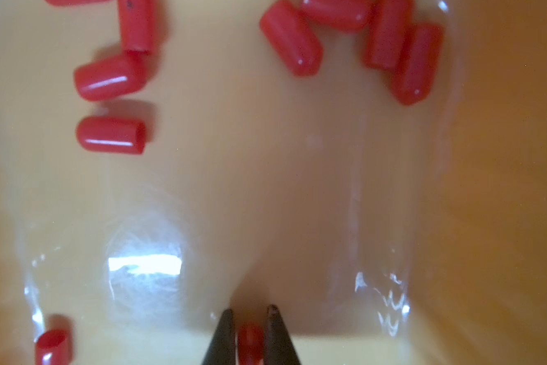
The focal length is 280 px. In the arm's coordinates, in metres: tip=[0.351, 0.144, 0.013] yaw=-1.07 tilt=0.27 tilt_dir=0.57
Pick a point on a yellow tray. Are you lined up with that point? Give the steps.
Yellow tray: at (246, 202)
Spot straight below the gripper: (250, 319)
Error right in the picture ≈ -0.002 m
Error up in the picture ≈ 0.041 m
Picture right, in the arm's axes = (cos(yaw), sin(yaw)) = (cos(-1.07), sin(-1.07)) = (0.480, -0.877)
Picture up, in the arm's axes = (-sin(yaw), cos(yaw)) = (0.877, 0.480)
Move = error right × picture right + error up × picture up = -0.002 × (0.480, -0.877) + 0.041 × (0.877, 0.480) = (0.035, 0.021) m
Target = tip + move = (0.351, 0.144) + (0.035, 0.021) = (0.386, 0.165) m
Distance to move = √(0.035² + 0.021²) = 0.041 m
Lined up (within 0.02 m)? 0.041 ≥ 0.02, so no
